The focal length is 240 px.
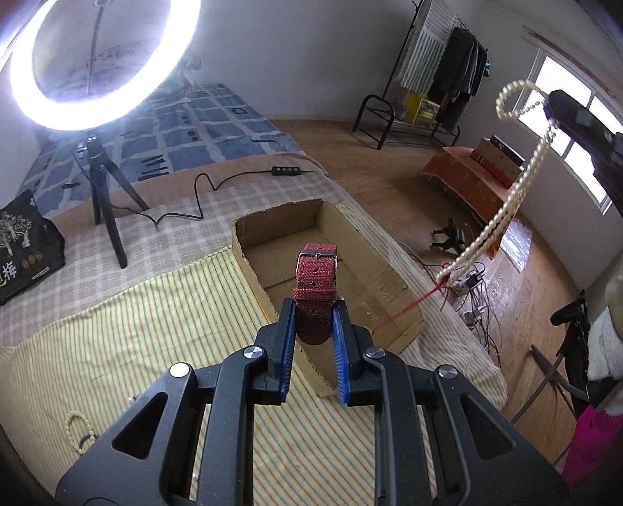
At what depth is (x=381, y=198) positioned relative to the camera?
1.21 meters

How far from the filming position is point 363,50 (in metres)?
1.46

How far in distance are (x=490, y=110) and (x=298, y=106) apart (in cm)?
224.8

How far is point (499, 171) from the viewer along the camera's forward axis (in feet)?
4.29

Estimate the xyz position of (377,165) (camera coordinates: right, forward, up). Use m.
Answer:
(0.431, 1.488, 0.530)

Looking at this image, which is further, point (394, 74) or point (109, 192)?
point (394, 74)

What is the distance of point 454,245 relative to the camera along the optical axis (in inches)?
39.82

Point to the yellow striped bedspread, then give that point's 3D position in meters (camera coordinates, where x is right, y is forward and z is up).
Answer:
(129,331), at (-0.238, 0.230, -0.111)

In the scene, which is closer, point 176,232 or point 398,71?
point 176,232

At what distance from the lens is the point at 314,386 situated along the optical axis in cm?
24.8

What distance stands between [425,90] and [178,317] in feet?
7.62

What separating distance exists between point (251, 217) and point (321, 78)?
1.75m

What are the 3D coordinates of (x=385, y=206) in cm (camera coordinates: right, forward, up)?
(37.2, 117.4, 20.2)

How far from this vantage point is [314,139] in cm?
152.7

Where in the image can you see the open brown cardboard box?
[373,249]

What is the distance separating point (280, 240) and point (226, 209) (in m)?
0.12

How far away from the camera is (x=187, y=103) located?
2.666 feet

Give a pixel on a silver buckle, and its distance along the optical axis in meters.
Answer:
[317, 255], 0.125 meters

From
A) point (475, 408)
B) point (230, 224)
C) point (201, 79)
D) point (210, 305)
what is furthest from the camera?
point (201, 79)

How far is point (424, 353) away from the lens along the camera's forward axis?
1.060ft
